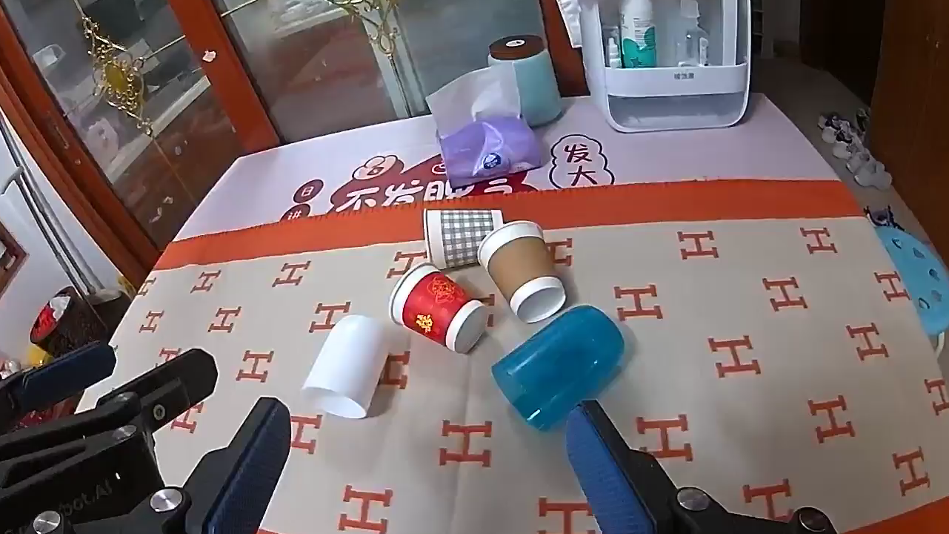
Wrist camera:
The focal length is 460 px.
Lengthwise, the red paper cup at x=436, y=308 comes in at around 9.9 centimeters.
Measured point to point, the red paper cup at x=436, y=308 and the white storage box at x=668, y=37 are 54.9 centimeters apart.
Lengthwise, the white cup at x=346, y=368 comes in at around 11.1 centimeters.
Straight-line distance, the brown paper cup at x=520, y=268 to the checked paper cup at x=461, y=237: 9.0 centimeters.
The straight-line distance between the blue translucent cup at x=558, y=367 and the white cup at x=346, y=368 is 20.0 centimeters.
The camera's distance to the red paper cup at x=436, y=308 comes out to 44.8 centimeters.
